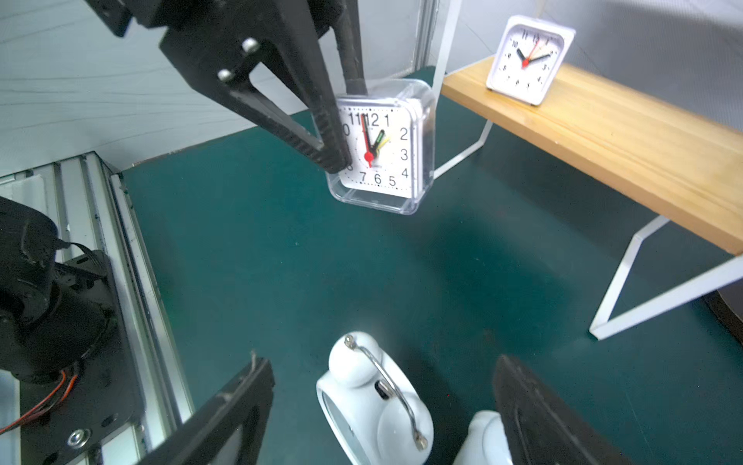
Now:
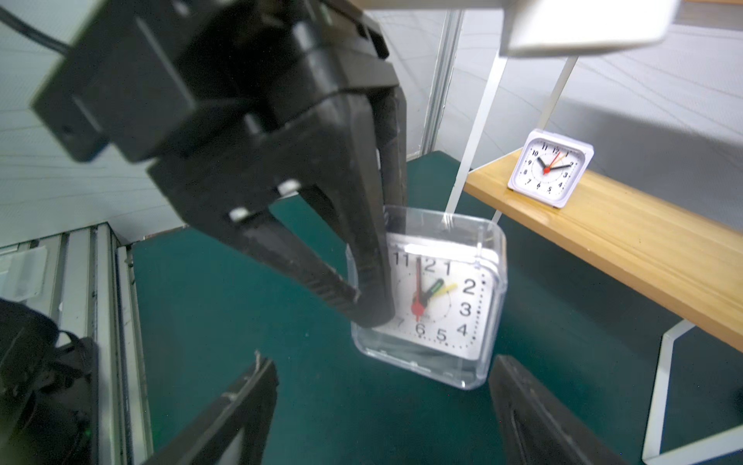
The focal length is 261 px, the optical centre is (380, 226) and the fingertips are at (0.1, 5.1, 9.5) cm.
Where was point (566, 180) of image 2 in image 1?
[544, 73]
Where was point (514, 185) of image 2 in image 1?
[493, 83]
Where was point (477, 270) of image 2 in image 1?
[407, 118]
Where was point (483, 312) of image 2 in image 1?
[416, 154]
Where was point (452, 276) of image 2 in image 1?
[390, 126]
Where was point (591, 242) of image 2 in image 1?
[562, 136]
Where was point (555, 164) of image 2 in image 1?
[534, 55]
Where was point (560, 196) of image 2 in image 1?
[537, 92]
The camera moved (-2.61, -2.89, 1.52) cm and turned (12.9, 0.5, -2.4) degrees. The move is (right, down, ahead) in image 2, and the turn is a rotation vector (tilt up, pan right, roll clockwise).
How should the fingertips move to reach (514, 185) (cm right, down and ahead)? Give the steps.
In image 1: (493, 83)
Lens distortion: small
With the camera's turn undone = (493, 83) rotated by (-12.9, -0.5, 2.4) degrees = (485, 157)
Shift in x = 485 - 514 = -29 px
Pixels from centre = 485 - 380 = 105 px
Depth = (focal length × move right - pixels from centre × move ahead) / shift = (261 × (-2.61) - 105 × 1.52) / (-29) = (-681.21 - 159.6) / (-29) = -840.81 / (-29) = 29.0 cm
Right of the camera ≈ 14.9 cm
Down from the camera ≈ -4.3 cm
From the fingertips = (right, down, depth) - fingertips = (14.9, -4.3, 29.0) - (0.1, 5.1, 9.5) = (14.8, -9.4, 19.5) cm
Between the fingers? no
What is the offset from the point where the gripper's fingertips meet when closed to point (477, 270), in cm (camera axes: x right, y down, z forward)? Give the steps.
In image 1: (407, 118)
Lens distortion: small, but non-square pixels can throw off triangulation
Estimated depth ≈ 9.2 cm
Right of the camera = (x - centre x) × depth / focal length = (477 - 380) × 9.2 / 261 = 3.4 cm
Down from the camera = (y - centre y) × depth / focal length = (270 - 226) × 9.2 / 261 = 1.6 cm
From the fingertips = (right, down, depth) - fingertips = (3.4, 1.6, 9.2) - (0.1, 5.1, 9.5) = (3.3, -3.5, -0.3) cm
Between the fingers? no
